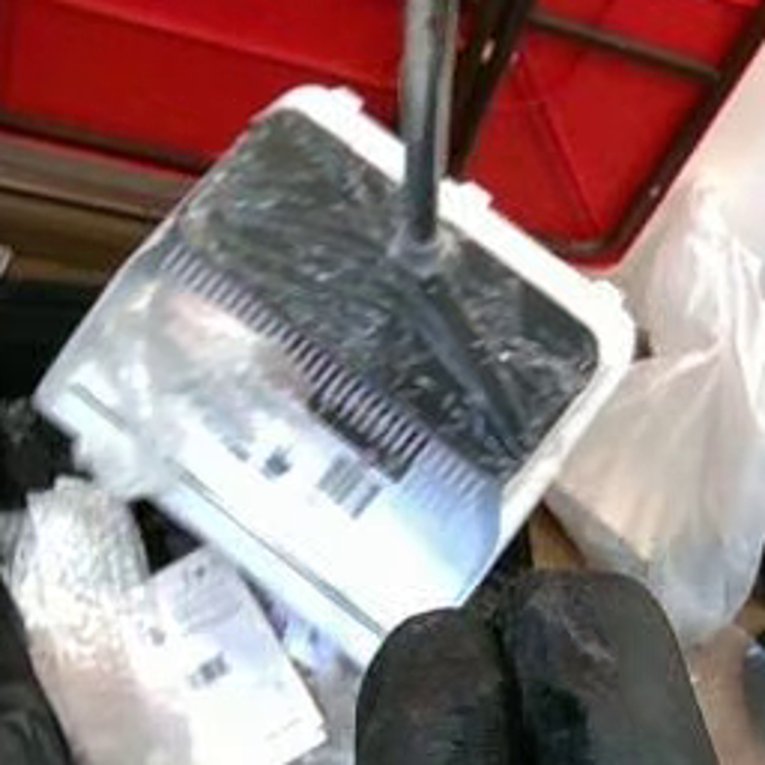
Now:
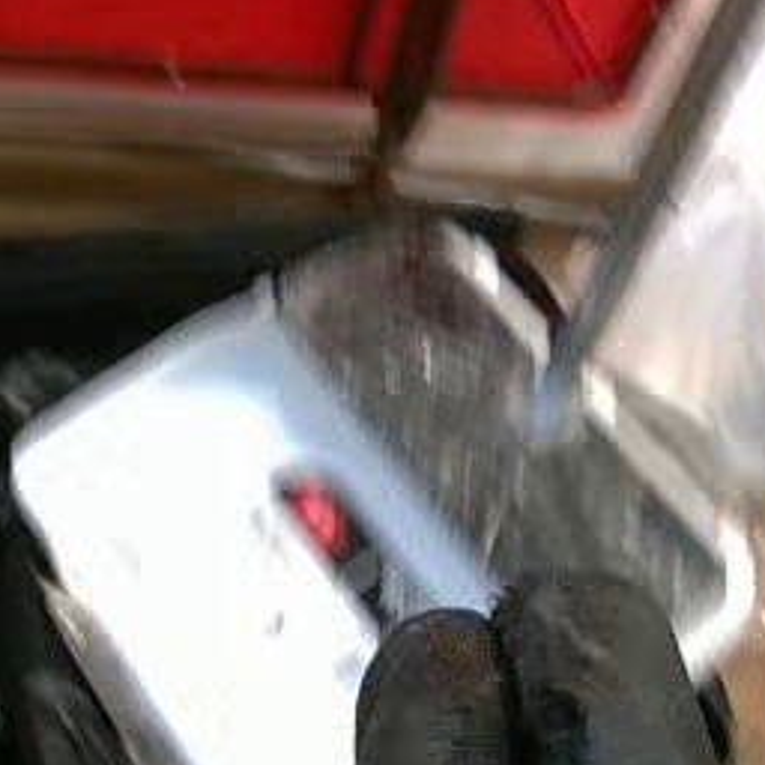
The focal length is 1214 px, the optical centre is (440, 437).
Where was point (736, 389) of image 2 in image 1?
[684, 533]
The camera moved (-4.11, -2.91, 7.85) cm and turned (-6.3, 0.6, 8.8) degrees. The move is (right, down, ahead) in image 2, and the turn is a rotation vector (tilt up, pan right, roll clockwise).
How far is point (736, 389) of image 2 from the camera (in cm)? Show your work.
Same point in image 1: (684, 533)
Lens distortion: small
With the camera's turn undone = (684, 533) rotated by (6.3, -0.6, -8.8) degrees = (672, 362)
Disparity in x = 672 − 736 = -64 px
Pixels from centre = 672 − 440 = 232 px
Depth = (focal length × move right − pixels from centre × move ahead) ÷ disparity = (1214 × (-4.11) − 232 × 7.85) ÷ (-64) = (-4989.54 − 1821.2) ÷ (-64) = -6810.74 ÷ (-64) = 106.4 cm
